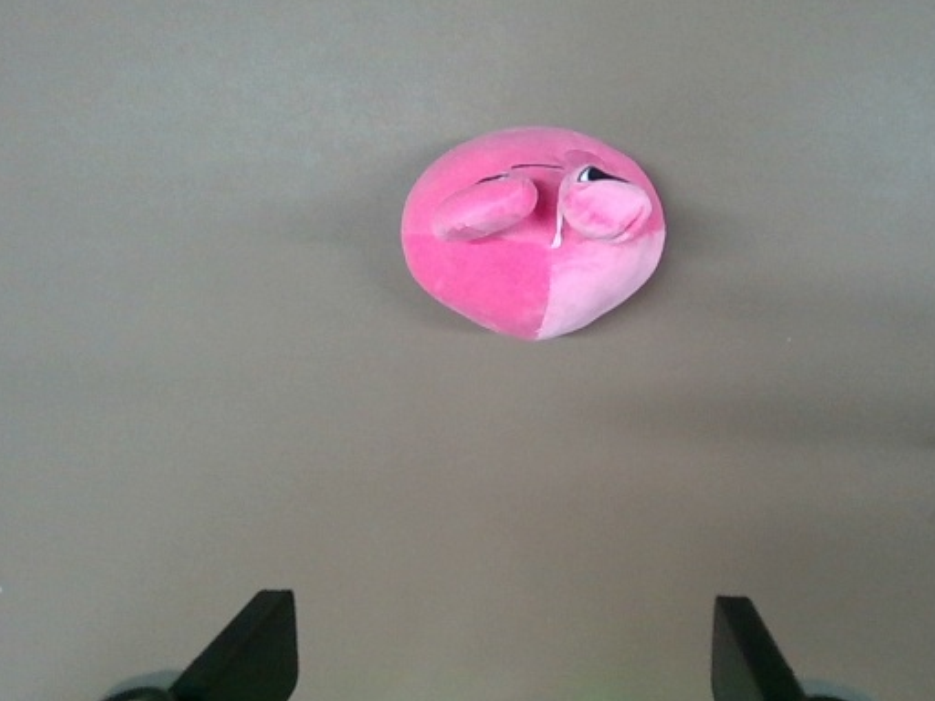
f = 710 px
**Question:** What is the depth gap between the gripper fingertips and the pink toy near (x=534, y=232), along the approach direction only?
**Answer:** 11.0 in

